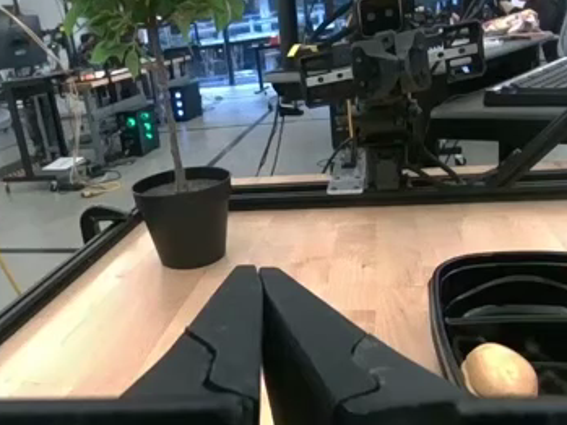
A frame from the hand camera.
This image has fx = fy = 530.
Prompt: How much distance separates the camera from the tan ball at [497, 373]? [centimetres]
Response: 34.4 cm

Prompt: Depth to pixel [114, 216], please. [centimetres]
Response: 75.9 cm

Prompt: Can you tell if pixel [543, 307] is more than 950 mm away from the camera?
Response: nope

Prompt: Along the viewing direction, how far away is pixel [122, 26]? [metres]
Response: 0.554 m

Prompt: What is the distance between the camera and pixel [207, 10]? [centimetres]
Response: 56.5 cm

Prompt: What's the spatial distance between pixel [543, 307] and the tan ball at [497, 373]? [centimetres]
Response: 12.6 cm

